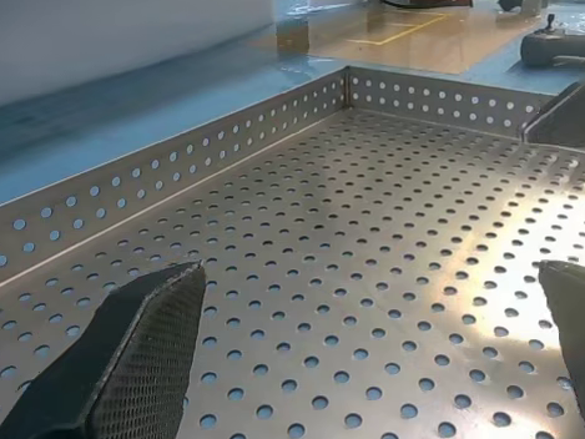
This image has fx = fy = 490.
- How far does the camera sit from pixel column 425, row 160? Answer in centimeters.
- Pixel column 425, row 160 is at a depth of 40.8 centimeters.
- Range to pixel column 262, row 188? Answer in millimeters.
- From where the picture was taken, pixel column 262, row 188 is about 382 millimeters away.
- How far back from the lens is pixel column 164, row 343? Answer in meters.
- From the lens, pixel column 164, row 343 is about 0.080 meters away.
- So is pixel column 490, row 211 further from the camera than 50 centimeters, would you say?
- No.
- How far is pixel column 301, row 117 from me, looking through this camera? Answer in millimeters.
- The z-distance from the camera to pixel column 301, row 117 is 485 millimeters.
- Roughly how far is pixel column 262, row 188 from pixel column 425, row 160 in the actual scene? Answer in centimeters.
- From pixel column 262, row 188 to pixel column 425, row 160 it is 14.0 centimeters.
